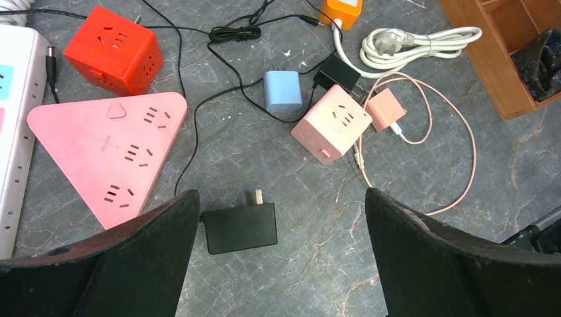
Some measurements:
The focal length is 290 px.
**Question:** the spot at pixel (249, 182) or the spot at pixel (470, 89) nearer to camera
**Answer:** spot at pixel (249, 182)

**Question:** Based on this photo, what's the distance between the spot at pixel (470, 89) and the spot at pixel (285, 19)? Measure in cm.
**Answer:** 30.4

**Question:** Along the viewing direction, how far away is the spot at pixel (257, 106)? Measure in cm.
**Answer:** 34.8

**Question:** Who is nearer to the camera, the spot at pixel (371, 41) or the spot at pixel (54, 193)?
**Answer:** spot at pixel (54, 193)

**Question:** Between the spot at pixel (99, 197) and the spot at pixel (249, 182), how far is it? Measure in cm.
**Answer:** 14.8

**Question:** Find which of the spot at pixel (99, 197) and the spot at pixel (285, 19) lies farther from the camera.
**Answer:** spot at pixel (285, 19)

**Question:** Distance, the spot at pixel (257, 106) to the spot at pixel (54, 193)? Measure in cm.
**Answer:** 22.8

